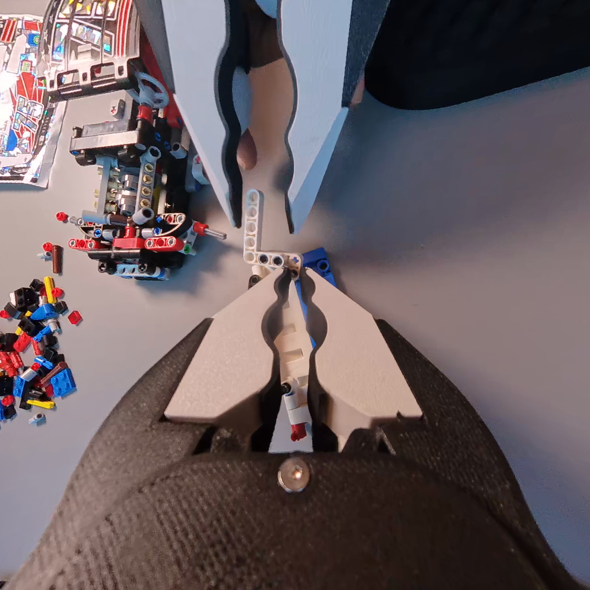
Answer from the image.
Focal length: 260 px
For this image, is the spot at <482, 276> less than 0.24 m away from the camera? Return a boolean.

true

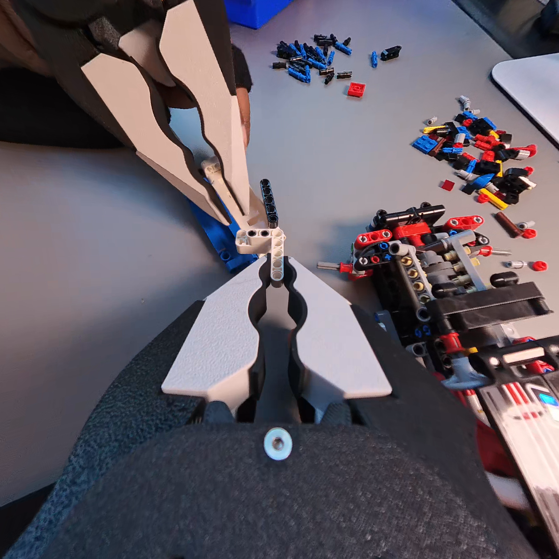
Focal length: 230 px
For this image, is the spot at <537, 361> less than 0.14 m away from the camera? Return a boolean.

true

